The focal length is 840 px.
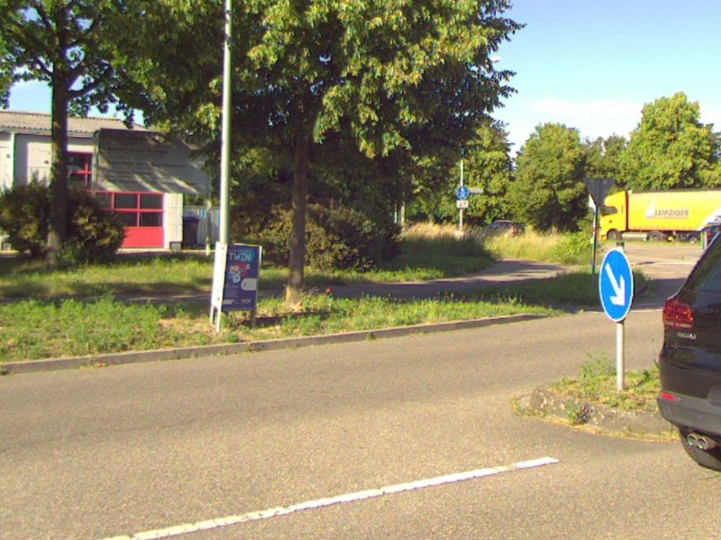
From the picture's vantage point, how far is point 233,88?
1351cm

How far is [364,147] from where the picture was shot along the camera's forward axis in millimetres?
12849

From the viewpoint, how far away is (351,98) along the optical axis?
12516 mm

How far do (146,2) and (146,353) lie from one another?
4658 mm

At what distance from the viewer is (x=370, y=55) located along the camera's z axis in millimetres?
11780

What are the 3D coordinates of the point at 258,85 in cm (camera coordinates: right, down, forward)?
(-152, -265, 1249)

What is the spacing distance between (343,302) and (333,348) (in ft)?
11.1

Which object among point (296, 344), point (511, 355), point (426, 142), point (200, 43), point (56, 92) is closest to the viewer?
point (511, 355)

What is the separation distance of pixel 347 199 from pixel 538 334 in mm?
11805

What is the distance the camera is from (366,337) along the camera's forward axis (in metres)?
11.7

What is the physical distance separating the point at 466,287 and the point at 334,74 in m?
7.34

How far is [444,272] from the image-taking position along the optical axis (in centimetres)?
2316

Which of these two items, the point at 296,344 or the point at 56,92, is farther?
the point at 56,92

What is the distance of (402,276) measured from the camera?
22.1 meters

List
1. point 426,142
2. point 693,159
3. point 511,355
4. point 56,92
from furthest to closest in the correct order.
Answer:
1. point 693,159
2. point 56,92
3. point 426,142
4. point 511,355

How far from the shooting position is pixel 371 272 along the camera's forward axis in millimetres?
21771

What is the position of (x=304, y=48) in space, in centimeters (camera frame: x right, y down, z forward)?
(-86, -331, 1292)

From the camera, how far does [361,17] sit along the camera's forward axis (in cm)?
1137

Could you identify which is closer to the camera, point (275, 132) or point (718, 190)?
point (275, 132)

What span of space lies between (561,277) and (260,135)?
34.8 feet

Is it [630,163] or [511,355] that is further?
[630,163]

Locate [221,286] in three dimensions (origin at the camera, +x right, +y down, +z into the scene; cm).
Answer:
(-190, 21, 1167)

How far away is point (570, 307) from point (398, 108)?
239 inches
